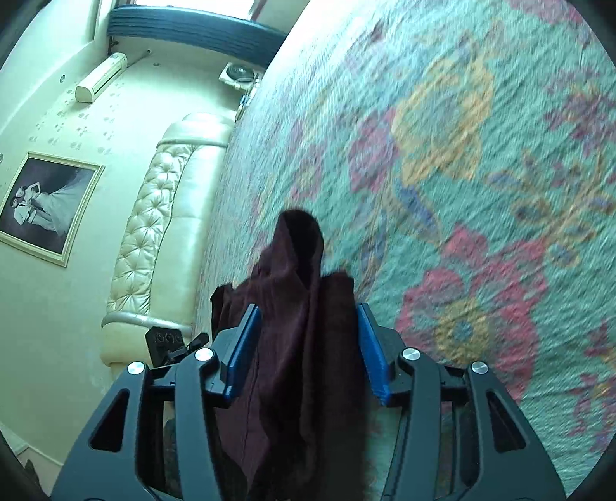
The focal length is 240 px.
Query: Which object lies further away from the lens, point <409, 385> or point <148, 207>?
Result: point <148, 207>
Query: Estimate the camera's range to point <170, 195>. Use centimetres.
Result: roughly 130 cm
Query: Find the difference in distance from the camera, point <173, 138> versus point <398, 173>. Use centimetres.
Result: roughly 130 cm
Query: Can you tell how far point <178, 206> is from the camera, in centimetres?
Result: roughly 129 cm
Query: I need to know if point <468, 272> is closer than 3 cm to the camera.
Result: no
